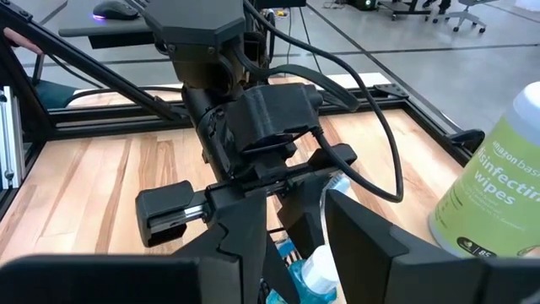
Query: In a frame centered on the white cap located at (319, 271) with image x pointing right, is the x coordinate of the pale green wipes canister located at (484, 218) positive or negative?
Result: Positive.
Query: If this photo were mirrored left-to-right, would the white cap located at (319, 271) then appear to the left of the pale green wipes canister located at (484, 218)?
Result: No.
